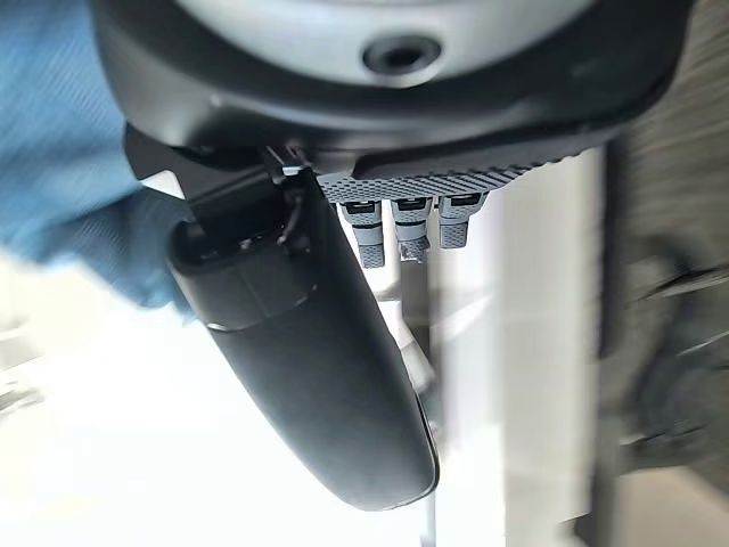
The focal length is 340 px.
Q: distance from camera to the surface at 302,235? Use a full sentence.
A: The surface at 302,235 sits 6.2 centimeters from the camera.
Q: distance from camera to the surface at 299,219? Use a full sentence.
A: The surface at 299,219 sits 6.2 centimeters from the camera.
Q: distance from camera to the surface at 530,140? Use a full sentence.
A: The surface at 530,140 sits 5.6 centimeters from the camera.
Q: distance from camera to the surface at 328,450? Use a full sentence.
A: The surface at 328,450 sits 8.7 centimeters from the camera.
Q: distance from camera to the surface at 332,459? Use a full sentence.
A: The surface at 332,459 sits 8.9 centimeters from the camera.
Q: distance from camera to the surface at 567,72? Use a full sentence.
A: The surface at 567,72 sits 4.7 centimeters from the camera.
